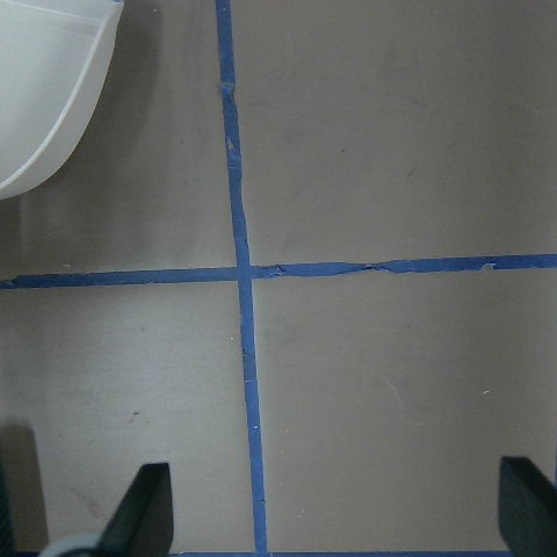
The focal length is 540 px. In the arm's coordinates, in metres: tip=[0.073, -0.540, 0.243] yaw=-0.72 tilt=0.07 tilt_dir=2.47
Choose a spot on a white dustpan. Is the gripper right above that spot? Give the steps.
White dustpan: pixel (12, 70)
Where the gripper would land: (330, 317)
Offset right in the picture ≈ -0.223 m
Offset up in the picture ≈ 0.183 m
Picture right, in the arm's axes = (cos(yaw), sin(yaw)) = (cos(-0.72), sin(-0.72)) = (0.752, -0.659)
Picture up, in the arm's axes = (-sin(yaw), cos(yaw)) = (0.659, 0.752)
Move = offset right × picture right + offset up × picture up = -0.223 × (0.752, -0.659) + 0.183 × (0.659, 0.752) = (-0.047, 0.285) m
New position = tip + move = (0.073, -0.540) + (-0.047, 0.285) = (0.026, -0.255) m
Length of the move = √((-0.047)² + 0.285²) = 0.289 m
Lined up (within 0.02 m)? 0.289 ≥ 0.02, so no
